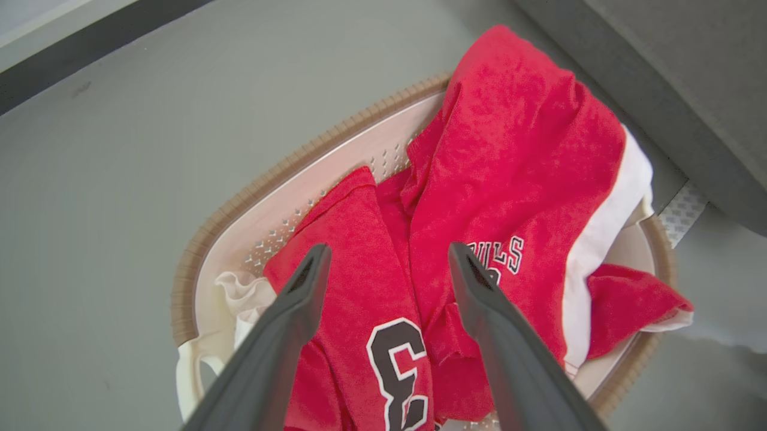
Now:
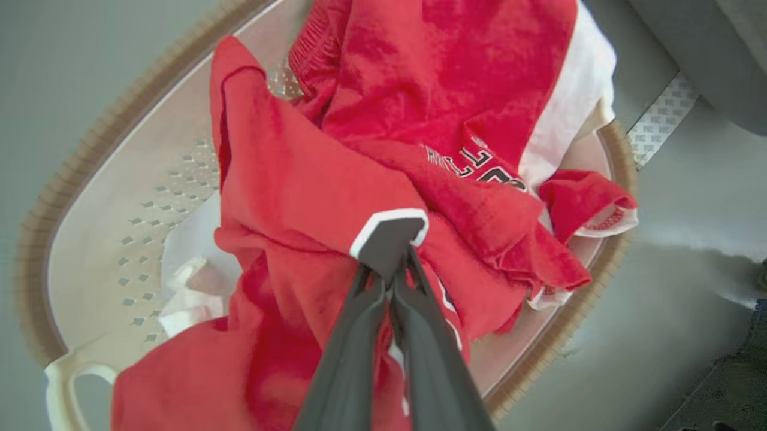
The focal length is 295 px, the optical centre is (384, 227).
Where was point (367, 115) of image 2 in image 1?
[448, 190]
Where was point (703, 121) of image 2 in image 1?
[715, 224]
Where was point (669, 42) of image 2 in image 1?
[677, 160]
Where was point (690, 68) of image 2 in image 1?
[698, 181]
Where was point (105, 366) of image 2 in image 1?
[217, 358]
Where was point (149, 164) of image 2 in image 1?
[281, 206]
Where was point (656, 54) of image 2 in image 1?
[667, 168]
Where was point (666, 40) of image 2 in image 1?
[674, 158]
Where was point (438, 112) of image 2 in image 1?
[499, 194]
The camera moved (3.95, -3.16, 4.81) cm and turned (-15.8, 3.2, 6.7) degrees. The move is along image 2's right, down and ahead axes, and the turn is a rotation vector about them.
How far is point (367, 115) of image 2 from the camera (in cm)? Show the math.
In image 1: (448, 190)
Lens distortion: small
Without the rotation = (448, 190) rotated by (15.8, -3.2, -6.7) degrees = (425, 96)
Disparity in x = 425 - 367 = 58 px
Pixels from centre = 425 - 384 = 41 px
Depth = (focal length * move right - pixels from centre * move ahead) / disparity = (295 * 3.95 - 41 * 4.81) / 58 = (1165.25 - 197.21) / 58 = 968.04 / 58 = 16.7 cm
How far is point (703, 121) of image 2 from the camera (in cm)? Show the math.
In image 1: (715, 224)
Lens distortion: too large to triangulate
Depth: about 31.5 cm
